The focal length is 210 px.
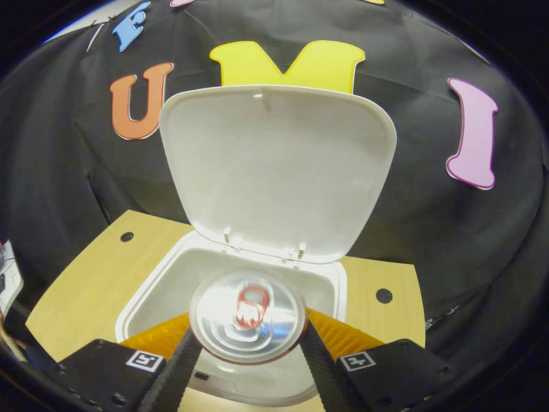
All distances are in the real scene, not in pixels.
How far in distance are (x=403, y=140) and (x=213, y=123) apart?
0.394 meters

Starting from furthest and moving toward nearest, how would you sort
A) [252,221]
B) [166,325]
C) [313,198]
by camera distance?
[252,221]
[313,198]
[166,325]

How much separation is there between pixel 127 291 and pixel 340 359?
1.856 ft

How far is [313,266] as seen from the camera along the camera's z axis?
22.1cm

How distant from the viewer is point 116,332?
10.7 centimetres

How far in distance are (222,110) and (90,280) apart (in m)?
0.660

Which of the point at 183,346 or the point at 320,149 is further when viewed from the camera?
the point at 320,149

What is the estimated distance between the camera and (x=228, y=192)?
18.8 cm

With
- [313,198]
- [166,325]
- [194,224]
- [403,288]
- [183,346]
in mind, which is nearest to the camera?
[183,346]

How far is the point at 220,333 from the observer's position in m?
0.087

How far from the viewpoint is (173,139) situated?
0.515 feet

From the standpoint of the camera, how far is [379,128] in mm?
112

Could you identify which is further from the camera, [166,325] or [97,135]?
[97,135]

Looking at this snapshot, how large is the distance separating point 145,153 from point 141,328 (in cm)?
58.7

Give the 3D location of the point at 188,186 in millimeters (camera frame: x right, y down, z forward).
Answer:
(-86, -24, 194)

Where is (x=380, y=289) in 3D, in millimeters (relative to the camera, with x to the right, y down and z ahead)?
(305, 252, 469)

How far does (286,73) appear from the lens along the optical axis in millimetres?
351

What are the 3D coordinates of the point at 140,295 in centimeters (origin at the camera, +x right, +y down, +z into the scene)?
(-13.4, 10.0, 15.3)

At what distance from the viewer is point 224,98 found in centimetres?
12.4

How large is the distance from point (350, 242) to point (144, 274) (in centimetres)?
54.0

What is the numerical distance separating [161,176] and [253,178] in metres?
0.527

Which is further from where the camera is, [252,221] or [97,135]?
[97,135]

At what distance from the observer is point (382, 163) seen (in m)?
0.127
